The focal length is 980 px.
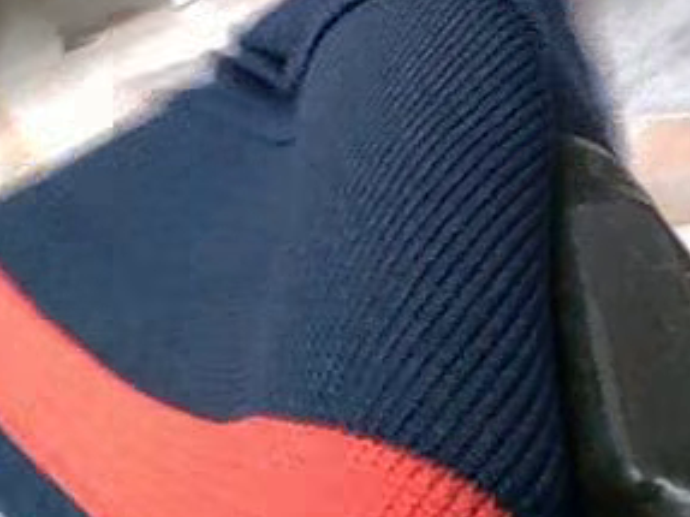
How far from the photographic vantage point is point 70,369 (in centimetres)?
9.4

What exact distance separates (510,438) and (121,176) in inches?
2.94

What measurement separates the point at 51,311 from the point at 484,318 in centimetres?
5.8

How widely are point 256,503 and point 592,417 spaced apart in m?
0.022

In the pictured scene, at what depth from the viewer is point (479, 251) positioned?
64 mm

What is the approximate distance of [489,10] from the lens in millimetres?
79

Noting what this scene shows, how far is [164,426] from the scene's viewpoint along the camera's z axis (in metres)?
0.076

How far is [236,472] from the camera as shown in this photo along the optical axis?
0.213 ft

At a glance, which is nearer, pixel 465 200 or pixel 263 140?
pixel 465 200

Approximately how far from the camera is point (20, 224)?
0.121m

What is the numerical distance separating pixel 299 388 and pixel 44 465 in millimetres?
33

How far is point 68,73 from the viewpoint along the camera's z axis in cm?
119.4

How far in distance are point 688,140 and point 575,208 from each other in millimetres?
916

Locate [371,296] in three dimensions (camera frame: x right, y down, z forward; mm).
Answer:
(2, 2, 63)

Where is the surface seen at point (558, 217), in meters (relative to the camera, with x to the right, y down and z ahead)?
(0.016, -0.003, 0.073)

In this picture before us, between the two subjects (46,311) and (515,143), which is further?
(46,311)

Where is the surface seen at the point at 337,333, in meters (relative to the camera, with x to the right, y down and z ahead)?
(0.000, 0.005, 0.063)

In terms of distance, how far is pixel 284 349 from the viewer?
0.067 metres

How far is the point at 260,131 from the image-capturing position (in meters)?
0.113
